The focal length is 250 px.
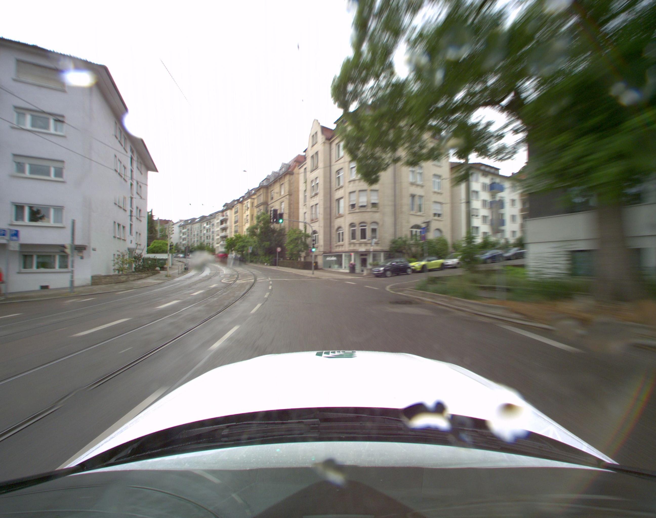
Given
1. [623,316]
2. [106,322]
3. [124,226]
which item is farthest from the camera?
[124,226]

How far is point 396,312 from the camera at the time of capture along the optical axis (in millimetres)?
7037

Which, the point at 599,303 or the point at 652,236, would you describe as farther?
the point at 652,236

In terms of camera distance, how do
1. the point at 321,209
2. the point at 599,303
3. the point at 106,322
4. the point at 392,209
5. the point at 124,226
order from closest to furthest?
the point at 599,303 < the point at 106,322 < the point at 124,226 < the point at 392,209 < the point at 321,209

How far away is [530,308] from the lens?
5.97 m

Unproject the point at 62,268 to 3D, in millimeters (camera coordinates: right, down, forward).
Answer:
(-17422, 735, 15862)

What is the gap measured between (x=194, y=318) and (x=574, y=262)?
9.63 meters

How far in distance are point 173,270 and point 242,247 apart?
27.1 metres

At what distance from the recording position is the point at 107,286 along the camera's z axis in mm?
15868

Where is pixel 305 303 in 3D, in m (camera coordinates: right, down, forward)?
(-0.99, 1.62, 8.84)

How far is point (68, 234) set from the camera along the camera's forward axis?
50.4ft

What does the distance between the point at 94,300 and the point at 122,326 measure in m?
7.14

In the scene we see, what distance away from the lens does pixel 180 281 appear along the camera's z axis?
19.1 m

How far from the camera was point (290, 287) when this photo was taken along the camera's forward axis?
14104 millimetres

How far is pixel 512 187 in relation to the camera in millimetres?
6694

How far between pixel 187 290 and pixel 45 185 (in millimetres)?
11198

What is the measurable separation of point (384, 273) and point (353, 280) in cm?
315

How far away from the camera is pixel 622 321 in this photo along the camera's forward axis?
14.9ft

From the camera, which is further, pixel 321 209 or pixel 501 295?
pixel 321 209

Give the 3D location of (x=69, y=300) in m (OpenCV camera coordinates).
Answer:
(-12.15, 1.95, 11.34)

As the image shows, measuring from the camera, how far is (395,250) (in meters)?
27.0

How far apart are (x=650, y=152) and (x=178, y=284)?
811 inches

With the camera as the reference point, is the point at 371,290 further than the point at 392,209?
No
